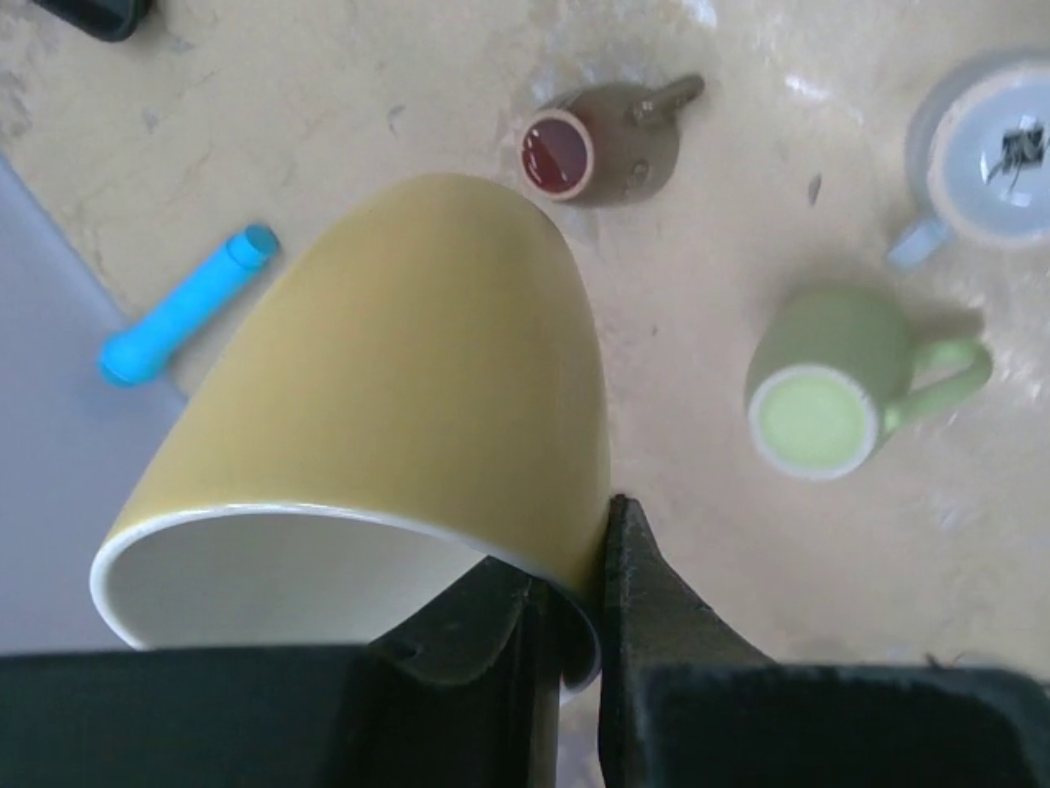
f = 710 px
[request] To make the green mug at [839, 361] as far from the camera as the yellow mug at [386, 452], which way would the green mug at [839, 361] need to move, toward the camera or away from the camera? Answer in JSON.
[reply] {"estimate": "toward the camera"}
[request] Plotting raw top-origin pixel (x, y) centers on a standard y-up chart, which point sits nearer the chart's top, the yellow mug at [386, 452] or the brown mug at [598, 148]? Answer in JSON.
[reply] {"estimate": "the yellow mug"}
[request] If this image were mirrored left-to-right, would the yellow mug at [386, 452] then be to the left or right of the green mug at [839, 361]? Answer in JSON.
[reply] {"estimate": "right"}
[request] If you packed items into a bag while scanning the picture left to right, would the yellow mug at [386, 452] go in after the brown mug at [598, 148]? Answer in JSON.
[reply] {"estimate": "no"}
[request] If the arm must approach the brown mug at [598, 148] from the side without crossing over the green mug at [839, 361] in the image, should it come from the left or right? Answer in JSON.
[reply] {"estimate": "left"}
